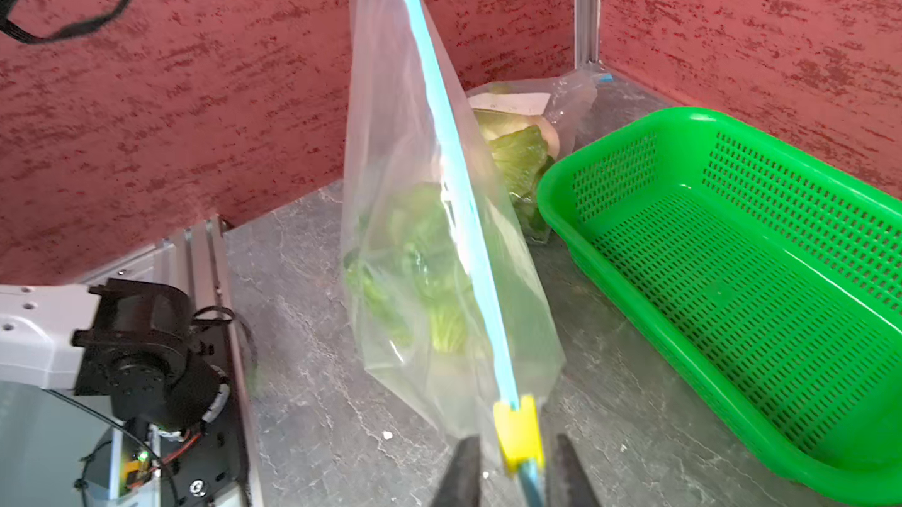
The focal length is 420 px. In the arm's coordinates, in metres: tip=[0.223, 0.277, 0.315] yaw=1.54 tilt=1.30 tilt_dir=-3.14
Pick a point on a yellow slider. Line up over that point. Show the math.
Yellow slider: at (517, 427)
Spot straight below the gripper: (509, 464)
Offset right in the image ~ 0.003 m
Offset up in the image ~ 0.005 m
Image right, in the arm's axes = (cos(yaw), sin(yaw)) = (cos(1.54), sin(1.54)) = (0.031, 1.000)
Image up, in the arm's axes = (-sin(yaw), cos(yaw)) = (-1.000, 0.031)
Move = offset right * image right + offset up * image up = 0.003 * (0.031, 1.000) + 0.005 * (-1.000, 0.031) = (-0.005, 0.003) m
Target = tip + move = (0.223, 0.277) + (-0.005, 0.003) = (0.218, 0.280) m
Length of the move = sqrt((-0.005)**2 + 0.003**2) = 0.006 m
Lined up before moving (within 0.02 m)? 0.006 < 0.02, so yes
